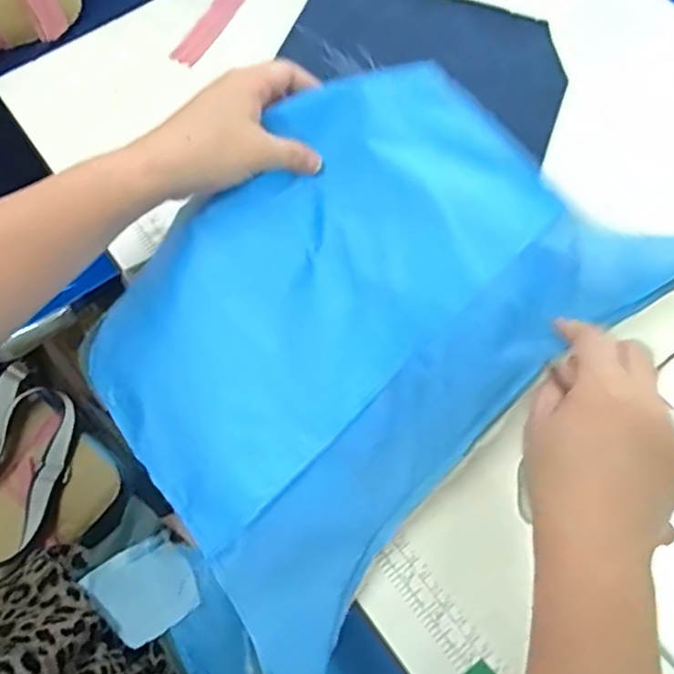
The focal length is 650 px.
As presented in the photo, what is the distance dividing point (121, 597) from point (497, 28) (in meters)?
0.569

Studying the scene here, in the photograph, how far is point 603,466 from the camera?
33.2cm

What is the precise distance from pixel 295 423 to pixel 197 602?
22.9cm

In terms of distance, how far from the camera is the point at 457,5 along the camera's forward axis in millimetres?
581

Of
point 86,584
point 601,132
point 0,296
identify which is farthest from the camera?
point 601,132

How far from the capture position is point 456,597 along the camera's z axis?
0.395 m

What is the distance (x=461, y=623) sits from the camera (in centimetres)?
39.0

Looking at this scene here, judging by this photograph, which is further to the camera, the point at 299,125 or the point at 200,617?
the point at 200,617

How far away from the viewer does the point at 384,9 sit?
0.577 metres

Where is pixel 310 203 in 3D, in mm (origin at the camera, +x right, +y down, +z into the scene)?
(-19, -87, 417)

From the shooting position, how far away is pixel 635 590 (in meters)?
0.327

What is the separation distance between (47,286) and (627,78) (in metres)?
0.600

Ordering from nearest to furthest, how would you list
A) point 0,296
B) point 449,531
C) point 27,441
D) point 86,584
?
point 0,296
point 449,531
point 86,584
point 27,441

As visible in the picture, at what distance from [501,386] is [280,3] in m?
0.417

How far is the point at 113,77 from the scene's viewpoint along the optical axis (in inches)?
20.91

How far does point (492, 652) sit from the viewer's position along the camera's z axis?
0.386 m

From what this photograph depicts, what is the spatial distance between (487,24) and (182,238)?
0.357 m

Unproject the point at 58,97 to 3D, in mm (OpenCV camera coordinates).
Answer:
(-238, -205, 523)

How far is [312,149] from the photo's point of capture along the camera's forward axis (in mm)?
417

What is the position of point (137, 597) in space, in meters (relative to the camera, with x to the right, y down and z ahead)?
(-0.156, 0.202, 0.502)

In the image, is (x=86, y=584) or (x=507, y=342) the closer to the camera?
(x=507, y=342)

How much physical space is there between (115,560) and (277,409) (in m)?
0.233

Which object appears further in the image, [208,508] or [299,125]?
[299,125]
